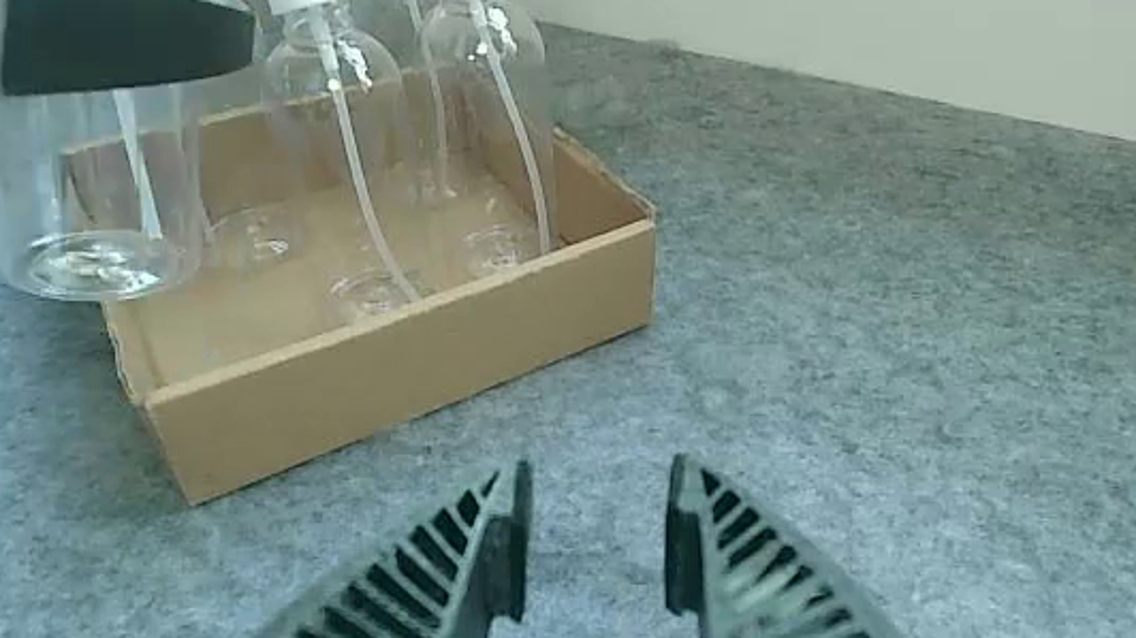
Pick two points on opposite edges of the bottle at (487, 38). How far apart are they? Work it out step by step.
True span ≈ 3.4 cm
Edge pixels: (426, 49), (536, 31)
Apparent span = sqrt((536 - 426)^2 + (49 - 31)^2) = 111 px
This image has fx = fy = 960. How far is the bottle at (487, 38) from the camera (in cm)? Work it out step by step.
Distance = focal length * true span / apparent span = 960 * 3.4 / 111 = 29.4 cm
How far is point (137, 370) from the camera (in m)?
0.255
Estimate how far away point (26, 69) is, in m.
0.148
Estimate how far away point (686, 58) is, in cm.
48.2
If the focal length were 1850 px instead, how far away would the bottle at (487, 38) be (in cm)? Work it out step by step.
Distance = focal length * true span / apparent span = 1850 * 3.4 / 111 = 56.7 cm
